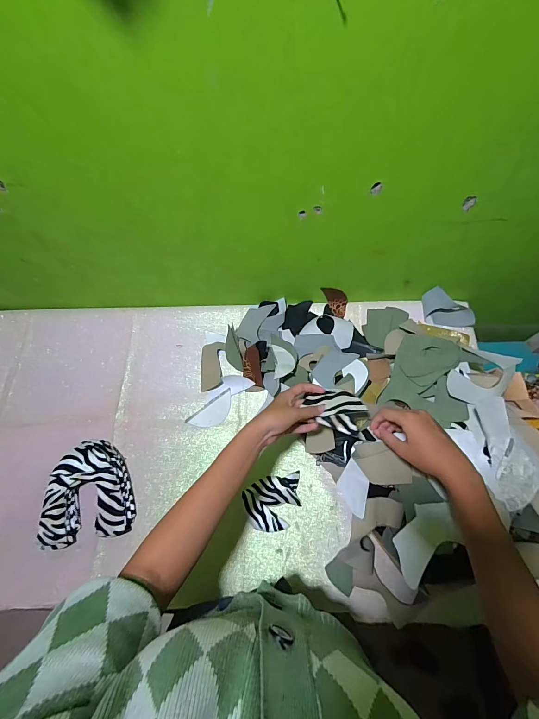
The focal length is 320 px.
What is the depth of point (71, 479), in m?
0.576
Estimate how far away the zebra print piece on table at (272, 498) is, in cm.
58.7
